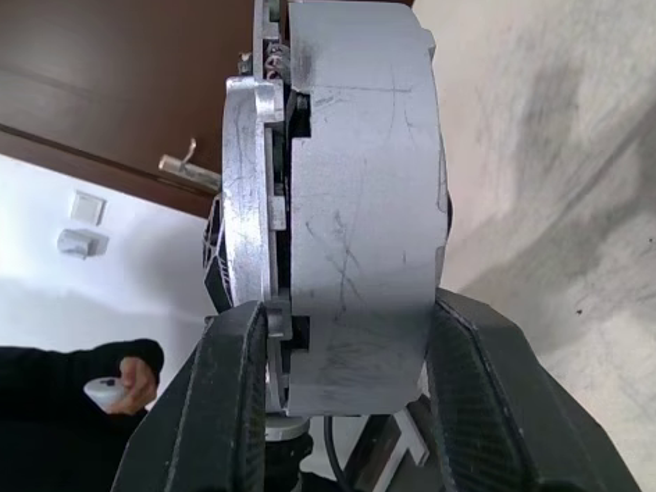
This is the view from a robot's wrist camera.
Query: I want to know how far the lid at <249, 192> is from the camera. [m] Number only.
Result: 0.098
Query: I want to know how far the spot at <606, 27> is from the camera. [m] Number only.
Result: 0.303
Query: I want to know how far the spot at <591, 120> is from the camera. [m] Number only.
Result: 0.291
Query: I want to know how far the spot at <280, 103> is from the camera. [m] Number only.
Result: 0.097
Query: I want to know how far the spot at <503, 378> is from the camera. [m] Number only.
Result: 0.071
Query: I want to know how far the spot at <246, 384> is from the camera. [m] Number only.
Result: 0.071
